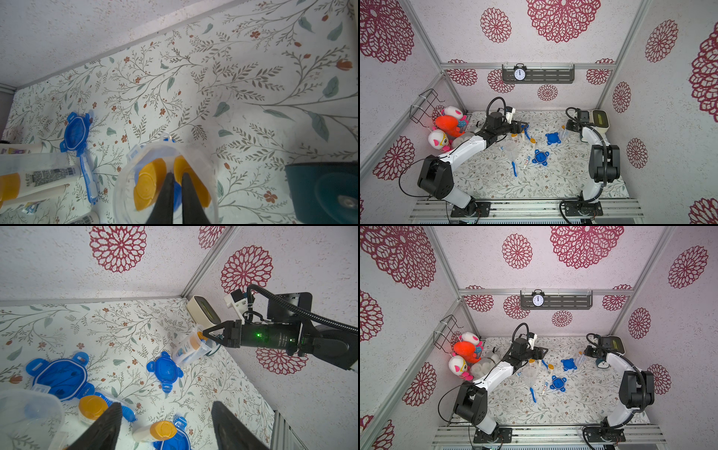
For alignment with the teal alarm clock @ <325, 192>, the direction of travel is right.
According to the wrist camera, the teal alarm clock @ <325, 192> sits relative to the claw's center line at 15 millimetres down.
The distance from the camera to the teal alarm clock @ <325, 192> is 102 millimetres.
